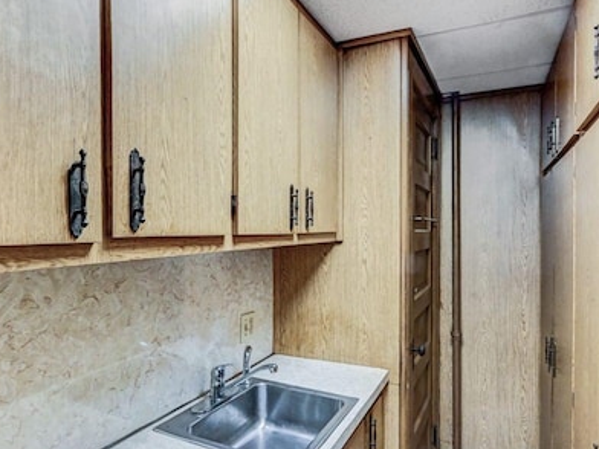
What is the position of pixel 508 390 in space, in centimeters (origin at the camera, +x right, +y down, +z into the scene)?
(126, 101, 283)

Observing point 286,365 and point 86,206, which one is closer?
point 86,206

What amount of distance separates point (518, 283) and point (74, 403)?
8.31 feet

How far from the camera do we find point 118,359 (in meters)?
1.27

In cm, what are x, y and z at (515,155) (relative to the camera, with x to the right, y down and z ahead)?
(129, -42, 281)

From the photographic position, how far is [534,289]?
277 centimetres

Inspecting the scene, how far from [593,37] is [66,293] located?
157 cm

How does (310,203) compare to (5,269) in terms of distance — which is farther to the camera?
(310,203)

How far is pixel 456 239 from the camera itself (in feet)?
9.56

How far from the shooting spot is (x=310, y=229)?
1724 mm

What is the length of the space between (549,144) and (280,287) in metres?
1.49

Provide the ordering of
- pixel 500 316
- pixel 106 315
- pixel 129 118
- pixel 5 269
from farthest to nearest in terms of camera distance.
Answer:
pixel 500 316
pixel 106 315
pixel 129 118
pixel 5 269

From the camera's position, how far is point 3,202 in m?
0.65

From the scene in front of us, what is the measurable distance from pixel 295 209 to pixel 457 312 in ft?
5.76

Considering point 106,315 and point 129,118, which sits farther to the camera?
point 106,315

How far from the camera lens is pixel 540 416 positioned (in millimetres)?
2691

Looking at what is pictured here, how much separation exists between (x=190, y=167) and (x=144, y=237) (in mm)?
223

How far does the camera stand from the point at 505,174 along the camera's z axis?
2.83 m

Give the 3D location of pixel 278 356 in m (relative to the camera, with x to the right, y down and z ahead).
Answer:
(-0.10, 0.63, 2.11)

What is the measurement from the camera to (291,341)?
2.11 meters

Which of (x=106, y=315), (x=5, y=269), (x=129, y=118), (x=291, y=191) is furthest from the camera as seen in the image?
(x=291, y=191)

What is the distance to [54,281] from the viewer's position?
109 centimetres

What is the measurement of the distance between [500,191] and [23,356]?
2.66 meters
